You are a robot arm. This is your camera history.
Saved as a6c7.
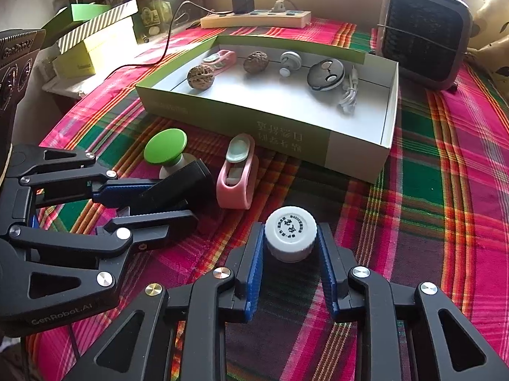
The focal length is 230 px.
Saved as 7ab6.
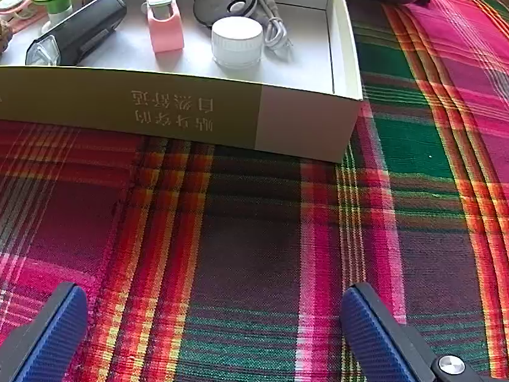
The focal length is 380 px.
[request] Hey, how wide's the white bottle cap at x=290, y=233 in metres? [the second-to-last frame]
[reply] The white bottle cap at x=290, y=233 has a width of 0.03 m.
